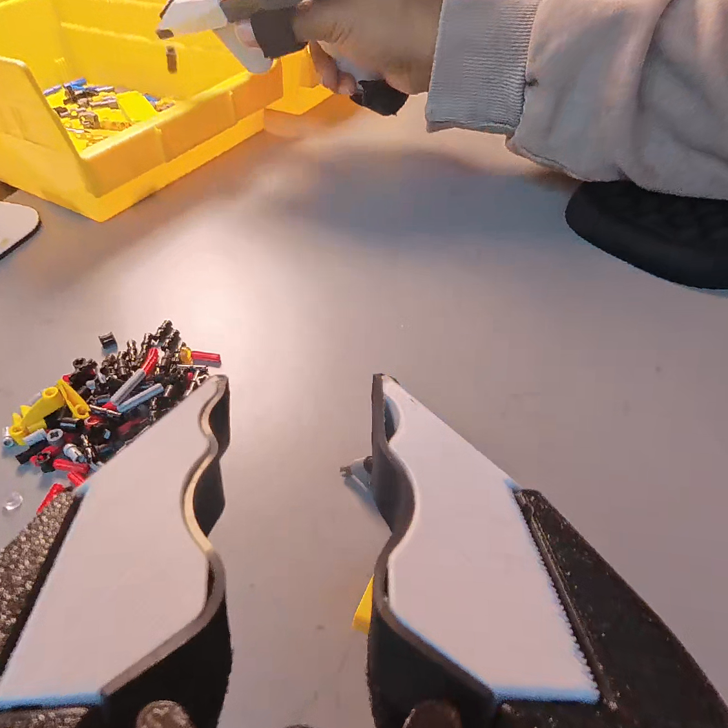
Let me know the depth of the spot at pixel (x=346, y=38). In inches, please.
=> 14.7 inches
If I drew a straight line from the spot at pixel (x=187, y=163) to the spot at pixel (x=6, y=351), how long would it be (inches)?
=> 8.4 inches
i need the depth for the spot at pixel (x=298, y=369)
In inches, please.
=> 10.7 inches
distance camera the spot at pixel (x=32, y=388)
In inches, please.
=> 10.2 inches
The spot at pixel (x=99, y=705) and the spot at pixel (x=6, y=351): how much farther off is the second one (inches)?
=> 8.9 inches
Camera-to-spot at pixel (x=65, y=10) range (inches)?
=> 21.4 inches
